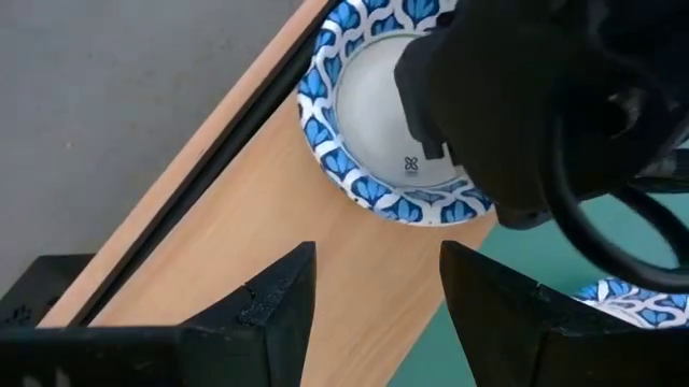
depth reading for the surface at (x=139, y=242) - 28.0 cm.
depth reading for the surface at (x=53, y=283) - 53.7 cm.
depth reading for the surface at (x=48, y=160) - 108.6 cm.
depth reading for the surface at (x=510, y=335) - 6.9 cm.
